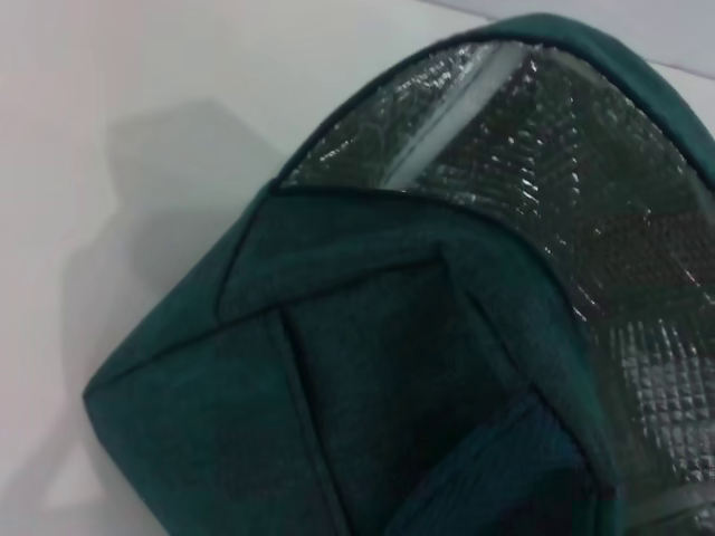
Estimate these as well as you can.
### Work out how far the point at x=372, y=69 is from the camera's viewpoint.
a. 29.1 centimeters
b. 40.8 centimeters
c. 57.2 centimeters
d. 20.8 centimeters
b

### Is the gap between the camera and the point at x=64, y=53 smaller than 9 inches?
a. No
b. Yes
a

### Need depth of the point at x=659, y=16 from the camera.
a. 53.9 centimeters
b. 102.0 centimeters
a

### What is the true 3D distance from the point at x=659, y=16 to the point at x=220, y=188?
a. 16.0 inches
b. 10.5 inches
a

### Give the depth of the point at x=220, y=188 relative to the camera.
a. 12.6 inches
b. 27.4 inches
a

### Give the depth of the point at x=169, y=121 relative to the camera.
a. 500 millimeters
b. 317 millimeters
b

